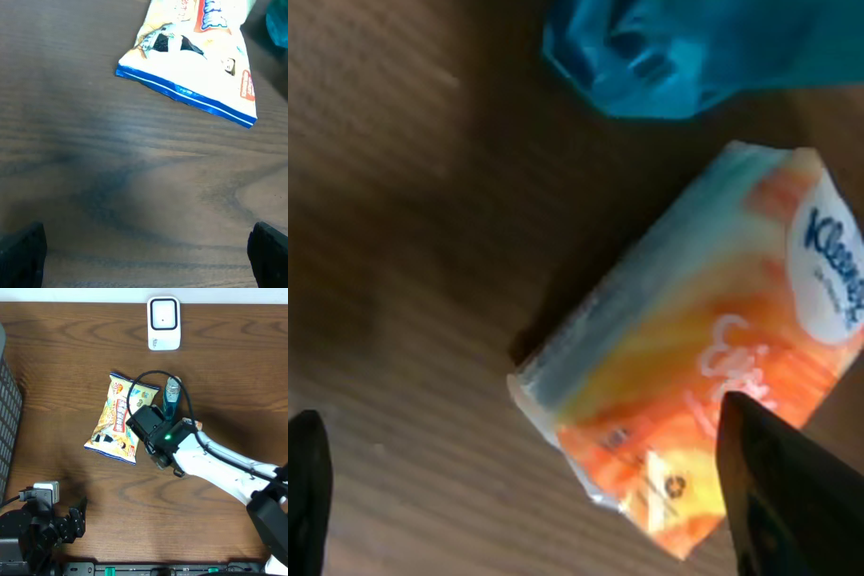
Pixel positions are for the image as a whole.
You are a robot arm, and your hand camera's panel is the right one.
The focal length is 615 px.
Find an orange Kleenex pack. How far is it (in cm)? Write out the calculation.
Pixel: (719, 368)
Edges: (581, 484), (844, 204)
Size in the image = √((844 − 581)² + (484 − 204)²) = 384 px
Real size ≈ 7.7 cm
Distance from the camera = focal length × real size / size in the image = 615 × 7.7 / 384 = 12.3 cm
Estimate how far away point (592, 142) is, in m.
0.134
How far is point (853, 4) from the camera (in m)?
0.064
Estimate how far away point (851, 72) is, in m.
0.072
